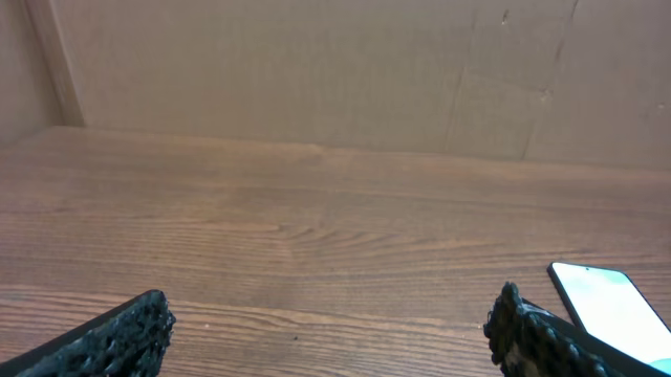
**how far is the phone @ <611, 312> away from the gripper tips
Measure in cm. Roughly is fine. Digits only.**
34

